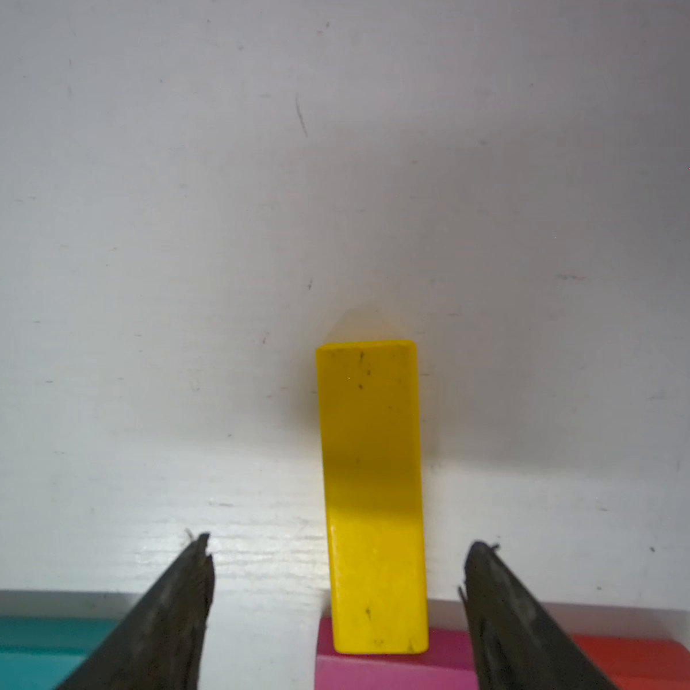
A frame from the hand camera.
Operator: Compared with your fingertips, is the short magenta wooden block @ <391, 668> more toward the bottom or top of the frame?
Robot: bottom
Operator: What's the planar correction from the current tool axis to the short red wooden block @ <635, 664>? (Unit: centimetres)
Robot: right by 9.3, then down by 5.1
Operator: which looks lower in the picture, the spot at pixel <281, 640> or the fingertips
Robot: the spot at pixel <281, 640>
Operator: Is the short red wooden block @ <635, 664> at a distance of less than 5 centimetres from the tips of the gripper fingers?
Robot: no
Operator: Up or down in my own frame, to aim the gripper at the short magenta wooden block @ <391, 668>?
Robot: down
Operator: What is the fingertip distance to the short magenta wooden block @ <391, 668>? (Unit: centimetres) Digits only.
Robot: 5.5
